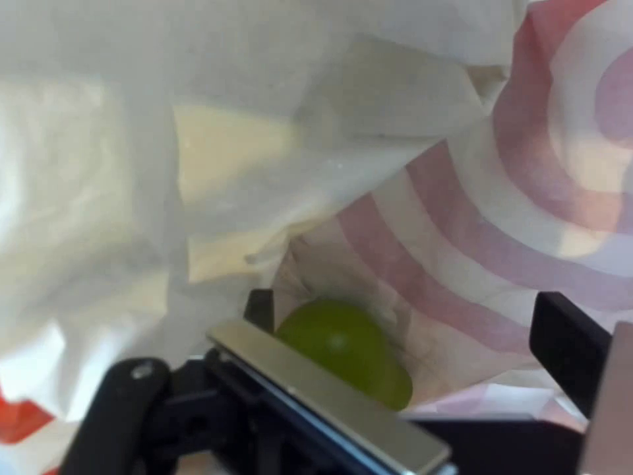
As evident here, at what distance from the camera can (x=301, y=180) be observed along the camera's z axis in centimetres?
20.2

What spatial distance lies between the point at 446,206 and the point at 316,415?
184 millimetres

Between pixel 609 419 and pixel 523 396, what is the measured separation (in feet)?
0.748

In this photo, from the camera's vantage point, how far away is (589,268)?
0.247 meters

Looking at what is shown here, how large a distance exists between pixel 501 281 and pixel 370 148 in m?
0.115

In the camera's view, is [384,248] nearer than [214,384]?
No

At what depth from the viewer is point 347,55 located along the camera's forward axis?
0.194 metres

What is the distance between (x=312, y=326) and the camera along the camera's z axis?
0.254 m

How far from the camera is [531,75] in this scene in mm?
211

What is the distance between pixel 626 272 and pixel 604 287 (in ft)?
0.040

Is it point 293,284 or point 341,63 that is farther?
point 293,284

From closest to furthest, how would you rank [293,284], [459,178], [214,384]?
[214,384] → [459,178] → [293,284]

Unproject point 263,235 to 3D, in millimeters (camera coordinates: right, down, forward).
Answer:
(-23, -1, 209)

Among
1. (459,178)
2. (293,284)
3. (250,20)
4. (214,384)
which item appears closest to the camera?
(214,384)

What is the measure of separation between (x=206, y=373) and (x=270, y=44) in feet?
0.450

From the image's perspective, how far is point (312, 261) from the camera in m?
0.278

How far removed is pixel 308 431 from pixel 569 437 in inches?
1.93

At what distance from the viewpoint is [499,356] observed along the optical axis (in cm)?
28.2

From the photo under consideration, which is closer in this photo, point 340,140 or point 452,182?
point 340,140

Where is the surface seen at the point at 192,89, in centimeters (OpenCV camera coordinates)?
(-5.2, -6.2, 20.2)

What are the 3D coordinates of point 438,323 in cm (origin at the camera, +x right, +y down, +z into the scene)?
(7.0, 5.0, 28.0)

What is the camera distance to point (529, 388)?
0.947 ft

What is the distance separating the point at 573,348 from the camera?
0.456 feet
